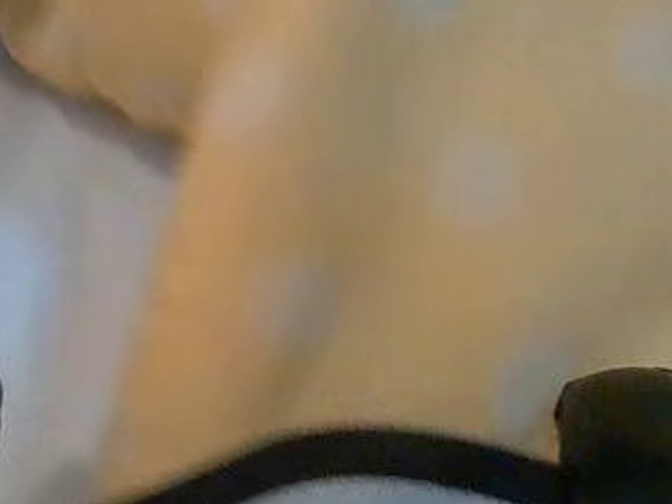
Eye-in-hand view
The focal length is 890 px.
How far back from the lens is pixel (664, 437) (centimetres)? 8.7
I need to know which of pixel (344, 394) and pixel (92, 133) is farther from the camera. pixel (92, 133)
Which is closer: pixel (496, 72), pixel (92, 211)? pixel (496, 72)
